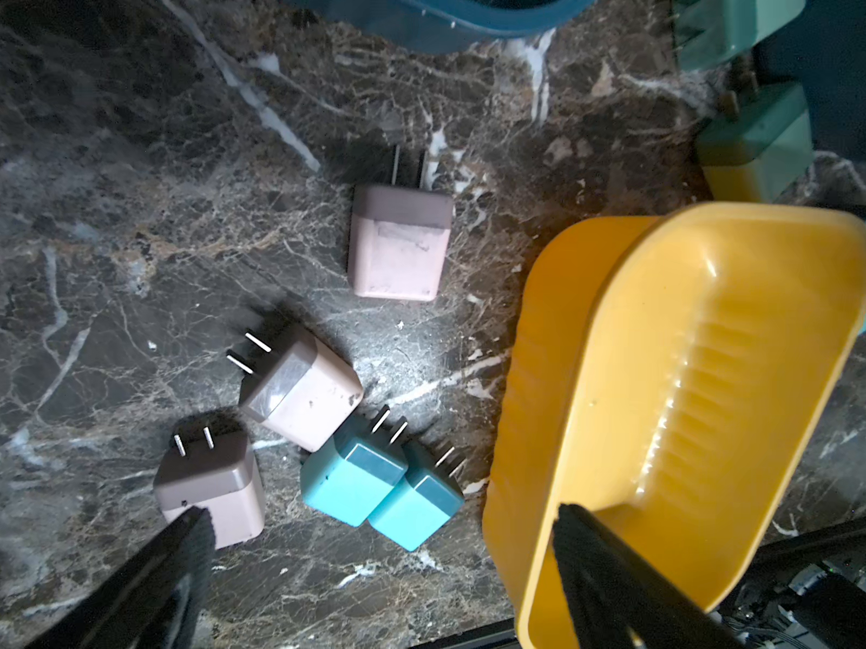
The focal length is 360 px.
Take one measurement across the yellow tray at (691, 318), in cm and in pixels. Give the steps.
Physical size ≈ 16.5 cm
Edges: (505, 395), (801, 453)
Size in pixels = √((801 − 505)² + (453 − 395)²) = 302 px
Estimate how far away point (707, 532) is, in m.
0.244
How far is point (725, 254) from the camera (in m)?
0.217
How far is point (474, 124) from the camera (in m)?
0.173
